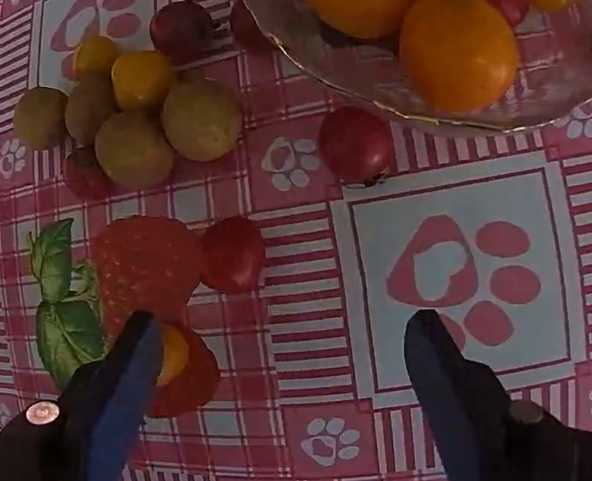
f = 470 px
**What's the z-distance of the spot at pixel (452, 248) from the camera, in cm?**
It's 13.9 cm away.

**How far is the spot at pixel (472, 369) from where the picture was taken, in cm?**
Its depth is about 8.6 cm.

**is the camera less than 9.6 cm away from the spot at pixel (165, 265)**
no

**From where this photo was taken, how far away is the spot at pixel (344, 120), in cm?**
The spot at pixel (344, 120) sits about 12.8 cm away.

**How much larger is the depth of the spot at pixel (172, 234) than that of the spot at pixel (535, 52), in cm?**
3.1 cm.

